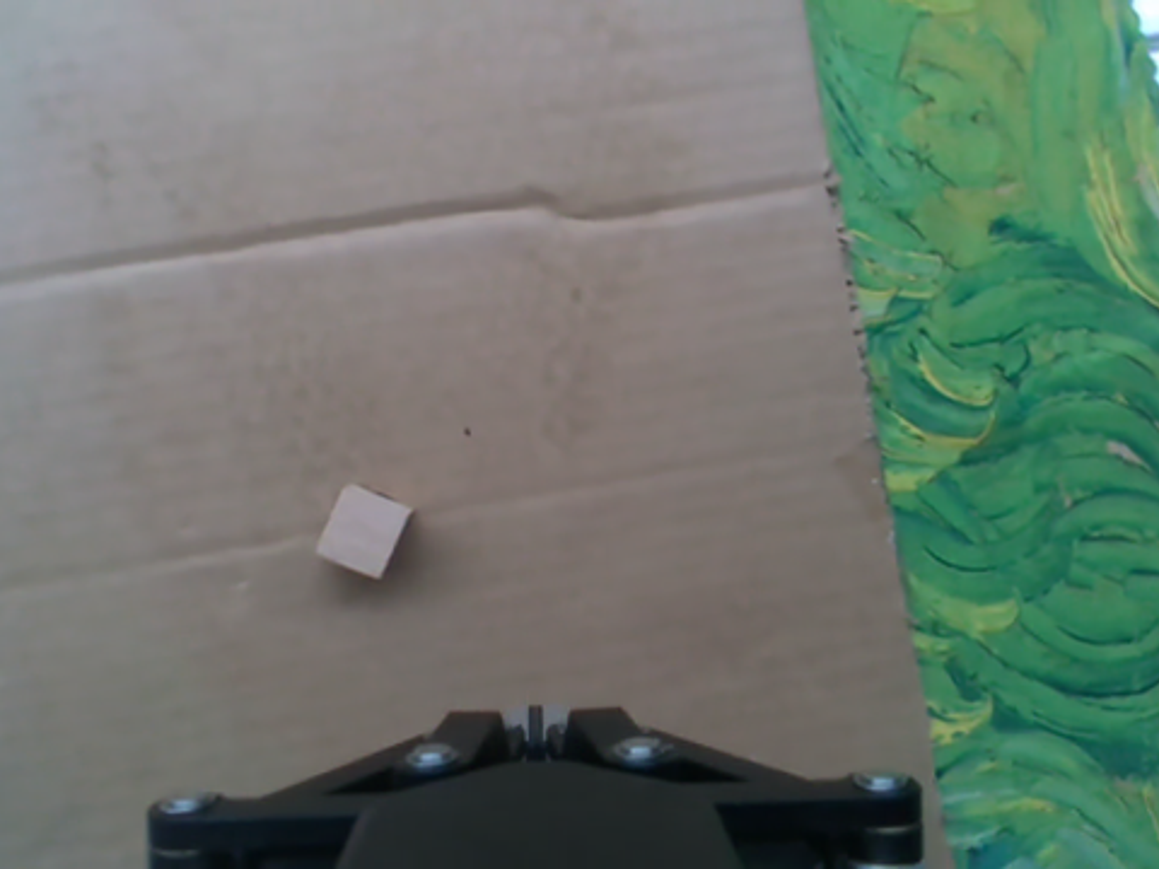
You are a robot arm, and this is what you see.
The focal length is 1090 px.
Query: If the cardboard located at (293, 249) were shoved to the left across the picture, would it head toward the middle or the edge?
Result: The edge.
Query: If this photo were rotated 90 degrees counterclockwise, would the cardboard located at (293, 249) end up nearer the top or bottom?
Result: Bottom.
